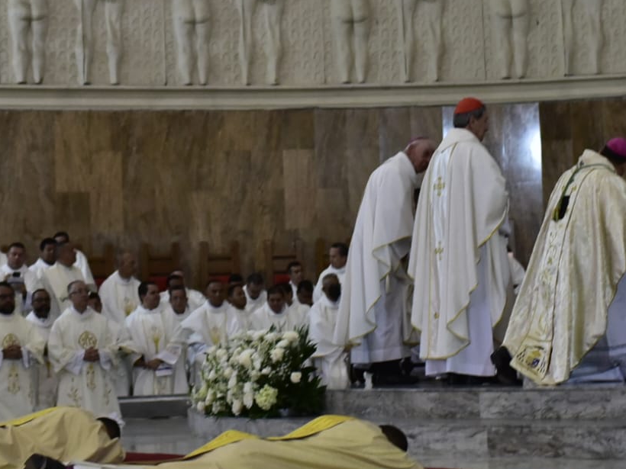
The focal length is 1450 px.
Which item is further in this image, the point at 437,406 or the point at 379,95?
the point at 379,95

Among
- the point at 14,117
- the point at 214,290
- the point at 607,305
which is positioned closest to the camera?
the point at 607,305

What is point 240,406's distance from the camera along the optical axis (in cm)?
957

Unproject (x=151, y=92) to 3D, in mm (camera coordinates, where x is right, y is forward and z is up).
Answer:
(-2013, 18140, 1771)

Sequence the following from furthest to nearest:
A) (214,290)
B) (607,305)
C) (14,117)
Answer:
(14,117)
(214,290)
(607,305)

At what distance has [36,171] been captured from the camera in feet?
58.9

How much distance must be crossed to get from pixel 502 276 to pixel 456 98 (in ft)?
30.4

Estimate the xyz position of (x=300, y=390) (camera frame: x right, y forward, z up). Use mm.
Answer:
(-82, 9517, -1023)

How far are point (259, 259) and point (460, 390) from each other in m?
9.55

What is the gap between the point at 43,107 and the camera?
59.0 ft

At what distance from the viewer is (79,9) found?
59.2 ft

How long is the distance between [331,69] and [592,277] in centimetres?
1014

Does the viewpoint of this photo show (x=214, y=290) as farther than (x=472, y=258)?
Yes

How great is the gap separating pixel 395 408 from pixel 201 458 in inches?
117

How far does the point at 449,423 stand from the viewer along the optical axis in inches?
330

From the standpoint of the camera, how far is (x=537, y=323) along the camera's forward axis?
8.76 meters

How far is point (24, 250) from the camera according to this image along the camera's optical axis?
16100 millimetres

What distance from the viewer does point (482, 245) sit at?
9241mm

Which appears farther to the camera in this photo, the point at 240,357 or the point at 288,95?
the point at 288,95

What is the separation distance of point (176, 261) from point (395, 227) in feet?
27.9

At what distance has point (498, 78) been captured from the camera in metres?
18.3

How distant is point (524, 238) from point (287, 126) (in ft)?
10.8

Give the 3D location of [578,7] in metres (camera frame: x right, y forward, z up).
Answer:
(3.35, 18.21, 2.87)
